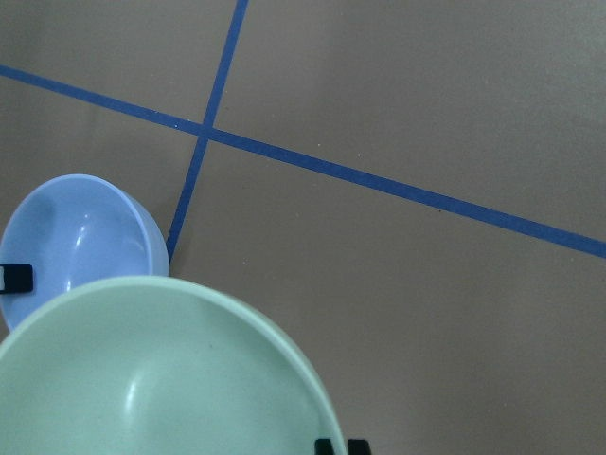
### What distance is the point at <577, 250> from the camera at?
approximately 286 mm

### What distance is the point at <343, 202> from the camera at?
approximately 329 mm

### What distance is the point at <26, 173> from the camera at?
approximately 414 mm

